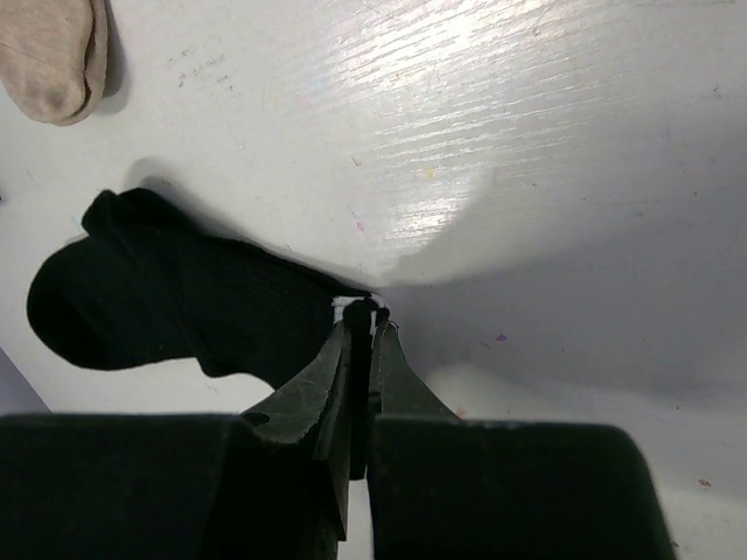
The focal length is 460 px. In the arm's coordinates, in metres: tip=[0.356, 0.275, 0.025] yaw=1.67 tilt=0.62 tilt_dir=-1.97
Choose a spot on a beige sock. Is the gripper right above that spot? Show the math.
Beige sock: pixel (53, 40)
Going straight down, the gripper lands at: (386, 314)
Error right in the picture ≈ -0.133 m
Error up in the picture ≈ 0.080 m
Picture right, in the arm's axes = (cos(yaw), sin(yaw)) = (cos(1.67), sin(1.67)) = (-0.099, 0.995)
Picture up, in the arm's axes = (-sin(yaw), cos(yaw)) = (-0.995, -0.099)
Move = error right × picture right + error up × picture up = -0.133 × (-0.099, 0.995) + 0.080 × (-0.995, -0.099) = (-0.066, -0.140) m
Target = tip + move = (0.356, 0.275) + (-0.066, -0.140) = (0.290, 0.135) m
Length of the move = √((-0.066)² + (-0.140)²) = 0.155 m
Lined up (within 0.02 m)? 0.155 ≥ 0.02, so no
